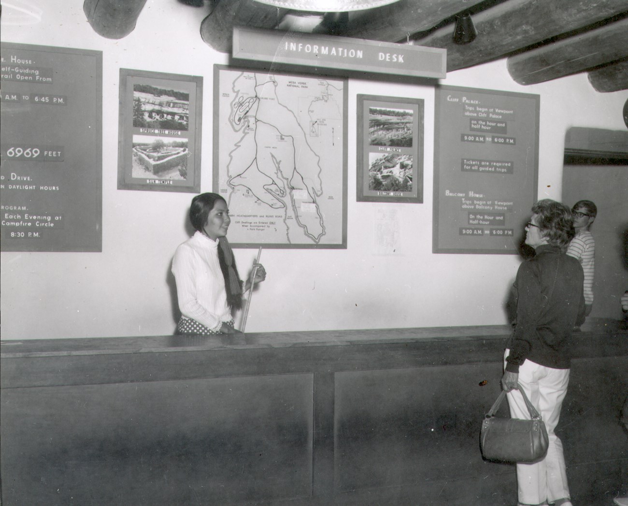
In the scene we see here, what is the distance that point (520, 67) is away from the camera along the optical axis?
15.1 feet

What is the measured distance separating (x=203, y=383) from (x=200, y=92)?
2124 mm

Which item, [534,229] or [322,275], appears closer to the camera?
[534,229]

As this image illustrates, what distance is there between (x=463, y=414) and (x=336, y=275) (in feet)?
5.03

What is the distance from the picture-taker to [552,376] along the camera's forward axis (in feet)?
9.55

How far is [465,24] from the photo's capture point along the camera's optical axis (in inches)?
144

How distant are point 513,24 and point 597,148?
6.47 ft

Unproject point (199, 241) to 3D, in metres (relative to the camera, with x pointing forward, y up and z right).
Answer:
(3.17, 0.06, -0.63)

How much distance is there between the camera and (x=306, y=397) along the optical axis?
2.87 metres

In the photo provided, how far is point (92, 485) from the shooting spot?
2.53 m

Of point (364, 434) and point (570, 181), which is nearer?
point (364, 434)

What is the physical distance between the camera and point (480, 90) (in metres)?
4.66

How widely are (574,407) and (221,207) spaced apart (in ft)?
7.63

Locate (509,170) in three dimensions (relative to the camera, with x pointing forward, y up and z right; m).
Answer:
(4.77, 0.68, 1.63)

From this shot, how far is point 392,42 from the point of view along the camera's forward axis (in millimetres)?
3119

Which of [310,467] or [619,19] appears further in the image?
[619,19]

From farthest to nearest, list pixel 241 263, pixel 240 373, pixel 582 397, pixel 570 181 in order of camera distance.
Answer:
pixel 570 181 → pixel 241 263 → pixel 582 397 → pixel 240 373

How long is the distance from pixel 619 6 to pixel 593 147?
83.7 inches

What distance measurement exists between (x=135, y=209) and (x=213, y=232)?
894 mm

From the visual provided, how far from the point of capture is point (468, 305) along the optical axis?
470 cm

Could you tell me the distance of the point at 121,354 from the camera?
2.58 m

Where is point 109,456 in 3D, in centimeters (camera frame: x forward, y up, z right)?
(255, -91, -91)

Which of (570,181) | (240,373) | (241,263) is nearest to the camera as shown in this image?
(240,373)
